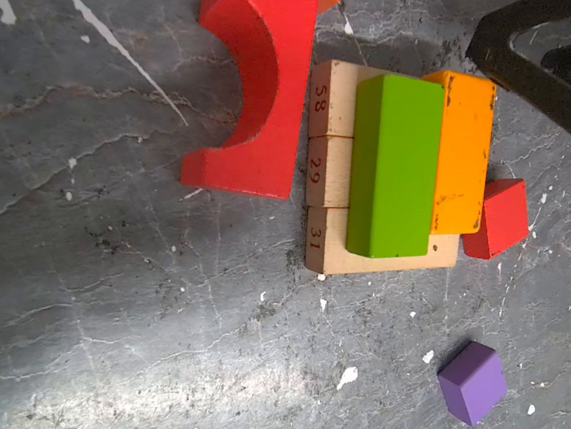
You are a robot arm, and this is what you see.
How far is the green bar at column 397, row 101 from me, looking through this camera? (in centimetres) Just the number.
13.8

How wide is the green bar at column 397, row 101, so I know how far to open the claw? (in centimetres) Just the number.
3.3

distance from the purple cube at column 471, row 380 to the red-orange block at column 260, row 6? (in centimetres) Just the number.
19.0

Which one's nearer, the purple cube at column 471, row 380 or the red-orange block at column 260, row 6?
red-orange block

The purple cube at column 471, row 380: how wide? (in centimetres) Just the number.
3.7

